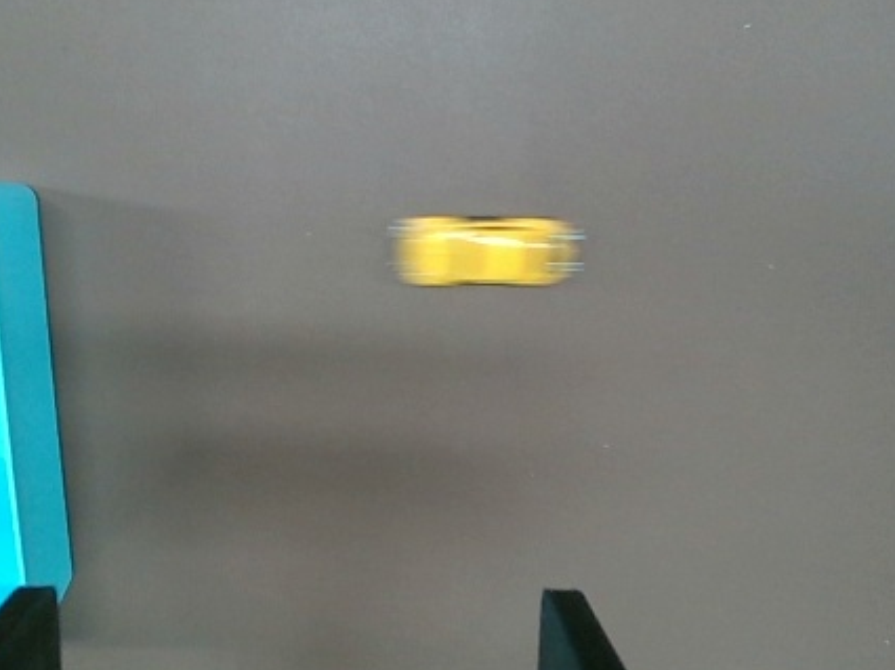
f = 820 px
Query: Estimate the camera's range to the bin.
1) 108.6 centimeters
2) 51.5 centimeters
3) 229.1 centimeters
4) 24.4 centimeters
Result: 2
Query: How long would the car be if I held it up to a ruler?
1) 19.8 centimeters
2) 13.0 centimeters
Result: 2
Query: What's the actual width across the car?
1) 4.6 centimeters
2) 8.9 centimeters
3) 2.4 centimeters
Result: 1
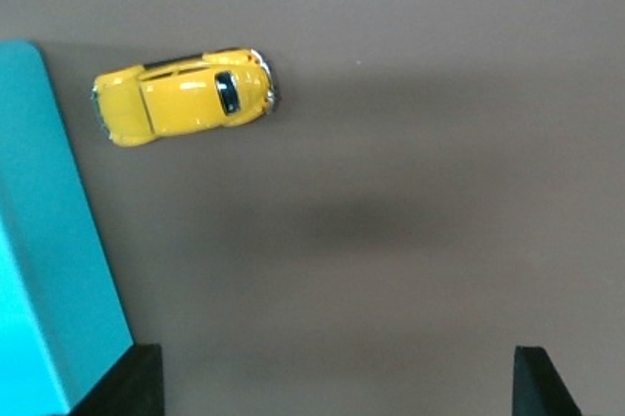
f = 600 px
Query: Estimate the camera's range to the car.
1) 35.3 centimeters
2) 54.9 centimeters
Result: 1
